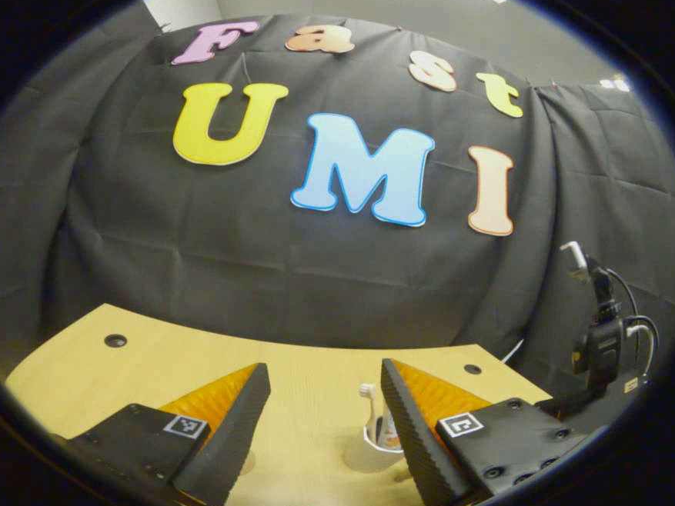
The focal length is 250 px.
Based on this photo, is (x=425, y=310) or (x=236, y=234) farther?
(x=425, y=310)

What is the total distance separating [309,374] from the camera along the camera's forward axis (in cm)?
50.4

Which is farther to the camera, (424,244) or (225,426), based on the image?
(424,244)

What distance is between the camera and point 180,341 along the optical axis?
481mm

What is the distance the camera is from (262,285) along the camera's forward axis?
699 millimetres

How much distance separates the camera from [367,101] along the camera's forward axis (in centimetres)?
68.4

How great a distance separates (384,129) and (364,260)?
48.6cm

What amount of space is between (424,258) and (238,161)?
674mm

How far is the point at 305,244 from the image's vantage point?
71.2 centimetres

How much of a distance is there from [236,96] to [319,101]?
0.293 metres

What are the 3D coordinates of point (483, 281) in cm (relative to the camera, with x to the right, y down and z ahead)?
(54.4, 11.8, 79.6)

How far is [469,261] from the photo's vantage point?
0.773 metres

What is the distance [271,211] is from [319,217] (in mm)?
144

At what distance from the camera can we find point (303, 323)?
2.401ft

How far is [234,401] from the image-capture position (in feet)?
0.293

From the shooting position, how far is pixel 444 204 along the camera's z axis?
28.90 inches

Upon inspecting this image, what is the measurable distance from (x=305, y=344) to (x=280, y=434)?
0.447 meters

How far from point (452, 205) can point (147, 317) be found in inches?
39.99

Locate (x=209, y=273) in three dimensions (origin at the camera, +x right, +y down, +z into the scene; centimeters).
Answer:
(-38.1, 7.0, 66.5)

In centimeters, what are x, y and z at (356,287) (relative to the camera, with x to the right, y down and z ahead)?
(5.9, 12.2, 74.6)
